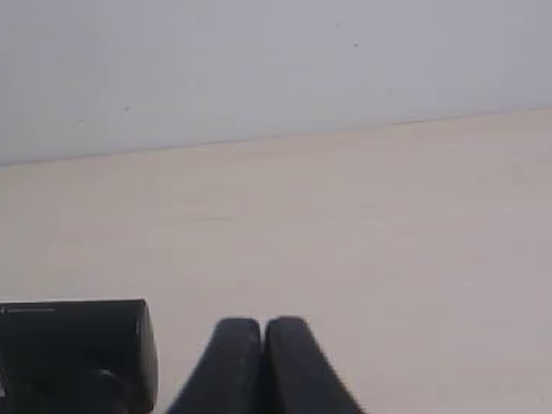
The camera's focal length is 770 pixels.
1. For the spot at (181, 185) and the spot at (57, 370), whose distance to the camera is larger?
the spot at (181, 185)
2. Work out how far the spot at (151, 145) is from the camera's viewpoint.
0.696 meters
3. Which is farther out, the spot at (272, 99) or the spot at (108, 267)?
the spot at (272, 99)
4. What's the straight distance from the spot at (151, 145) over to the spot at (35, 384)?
0.350 meters
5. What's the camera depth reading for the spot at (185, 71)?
0.658 meters
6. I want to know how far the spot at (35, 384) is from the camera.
0.376 meters
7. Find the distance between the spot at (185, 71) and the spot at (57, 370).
0.347 meters
